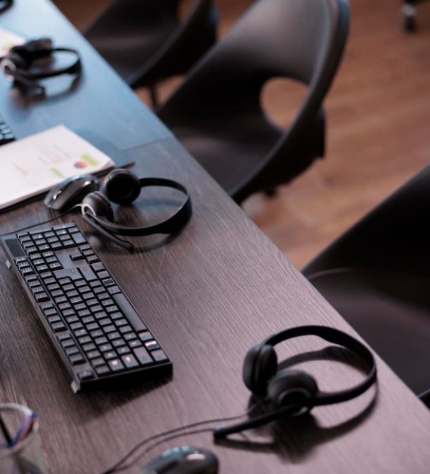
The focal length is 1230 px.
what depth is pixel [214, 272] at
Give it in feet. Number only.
6.3
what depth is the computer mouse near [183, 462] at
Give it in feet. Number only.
4.9
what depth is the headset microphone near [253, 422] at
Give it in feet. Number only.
5.3
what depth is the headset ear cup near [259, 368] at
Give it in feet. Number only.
5.4
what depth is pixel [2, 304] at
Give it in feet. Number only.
6.2
